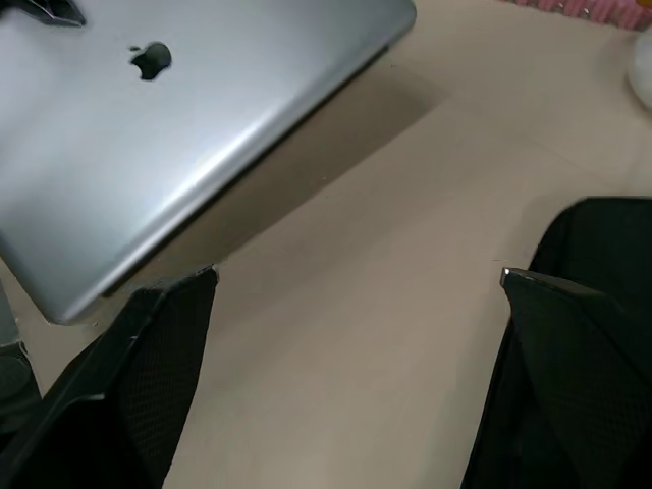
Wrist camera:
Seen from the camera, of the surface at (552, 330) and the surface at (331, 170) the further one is the surface at (331, 170).
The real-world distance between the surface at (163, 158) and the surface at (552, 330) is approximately 22.7 centimetres.
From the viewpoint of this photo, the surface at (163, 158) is 24.2 centimetres away.
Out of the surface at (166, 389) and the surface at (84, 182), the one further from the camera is the surface at (84, 182).
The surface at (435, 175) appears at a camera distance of 28.8 centimetres.
